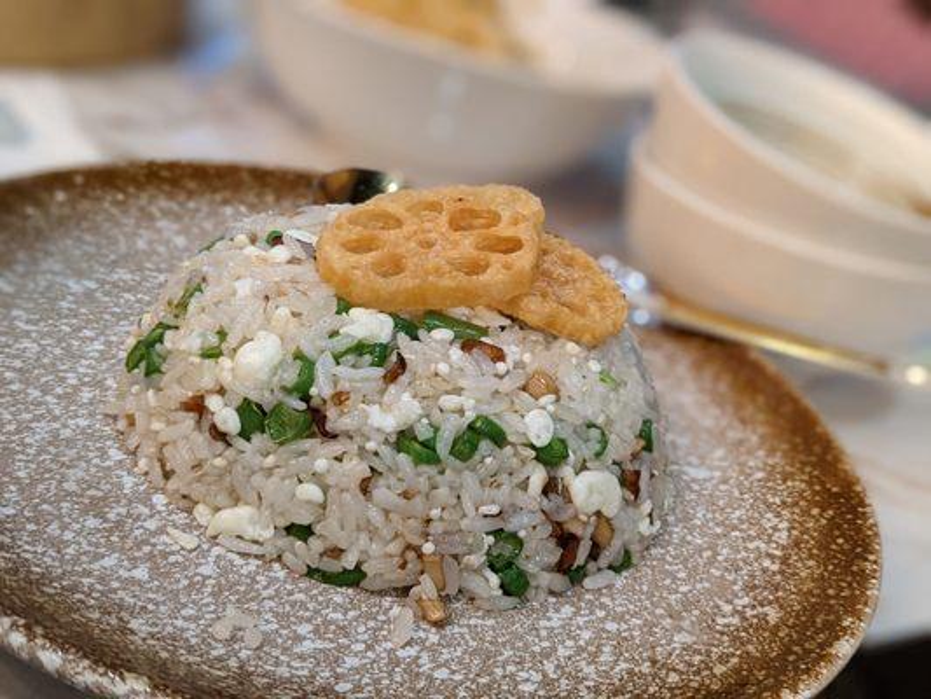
**Question:** Find the distance between the gold spoon at (659,299) and the spoon handle at (769,338).
**Answer:** Looks like 3.4 cm.

**Question:** Compute the real length of the fried lotus root chip at (434,249).
**Answer:** Looks like 5.0 cm.

**Question:** How far into the scene is the gold spoon at (659,299), counting from the camera?
**Answer:** That's 55.5 cm.

**Question:** Can you see whether the spoon handle or the green herb flake at (453,325) is farther from the camera?
**Answer:** Looks like the spoon handle.

**Question:** how far between the green herb flake at (453,325) and the fried lotus root chip at (434,249)
**Answer:** ~1.8 cm

**Question:** Let me know the length of the white crumbled topping at (241,523).
**Answer:** My estimate is 1.3 cm.

**Question:** What's the grasp width for the white crumbled topping at (241,523)?
**Answer:** Best guess: 0.7 cm.

